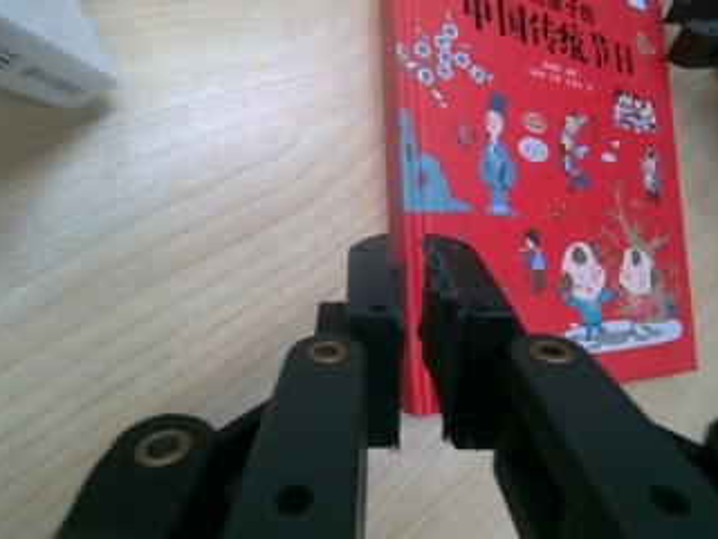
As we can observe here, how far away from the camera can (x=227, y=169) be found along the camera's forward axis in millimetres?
154

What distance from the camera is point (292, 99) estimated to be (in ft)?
0.546

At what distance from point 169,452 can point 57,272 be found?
0.096 metres

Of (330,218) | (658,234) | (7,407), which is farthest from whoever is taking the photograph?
(658,234)

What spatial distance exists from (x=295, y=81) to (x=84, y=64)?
0.232 feet

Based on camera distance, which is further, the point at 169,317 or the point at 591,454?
the point at 169,317

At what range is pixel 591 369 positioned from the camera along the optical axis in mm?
68

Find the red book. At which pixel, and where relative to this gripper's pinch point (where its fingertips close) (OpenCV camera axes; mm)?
(546, 169), offset (70, -44, 95)

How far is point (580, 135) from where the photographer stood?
0.220 m

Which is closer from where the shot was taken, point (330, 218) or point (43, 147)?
point (43, 147)

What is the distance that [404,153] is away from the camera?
17.3cm

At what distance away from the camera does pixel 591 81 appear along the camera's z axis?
0.227 metres

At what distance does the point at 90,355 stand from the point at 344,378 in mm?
96

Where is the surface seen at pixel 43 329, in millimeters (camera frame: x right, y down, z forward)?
(-82, 16, 127)

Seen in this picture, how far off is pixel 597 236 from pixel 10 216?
219 millimetres

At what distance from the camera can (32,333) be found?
0.411 ft

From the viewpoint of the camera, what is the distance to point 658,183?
0.246m

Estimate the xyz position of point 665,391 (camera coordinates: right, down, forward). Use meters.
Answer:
(0.159, 0.064, 0.252)
